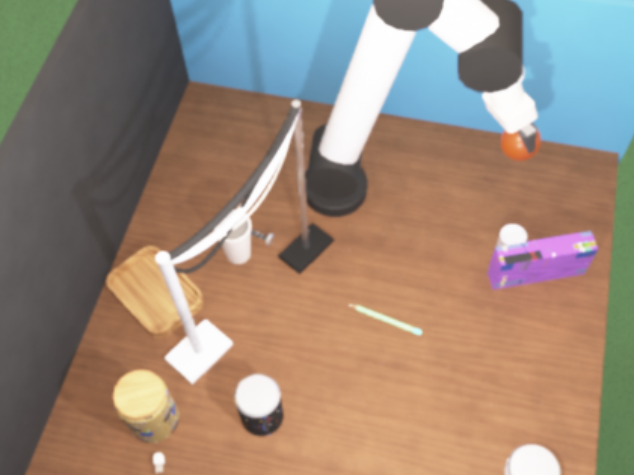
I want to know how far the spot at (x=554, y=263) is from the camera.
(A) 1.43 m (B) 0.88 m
(A) 1.43 m
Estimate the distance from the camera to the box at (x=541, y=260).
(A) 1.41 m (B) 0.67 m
(A) 1.41 m
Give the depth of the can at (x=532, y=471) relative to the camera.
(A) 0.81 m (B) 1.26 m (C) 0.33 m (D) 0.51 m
(B) 1.26 m
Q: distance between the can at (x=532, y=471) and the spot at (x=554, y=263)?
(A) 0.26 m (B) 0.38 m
(B) 0.38 m
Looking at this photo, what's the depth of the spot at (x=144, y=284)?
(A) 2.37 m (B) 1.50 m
(B) 1.50 m
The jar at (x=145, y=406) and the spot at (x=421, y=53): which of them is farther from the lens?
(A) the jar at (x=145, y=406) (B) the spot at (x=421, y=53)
(B) the spot at (x=421, y=53)
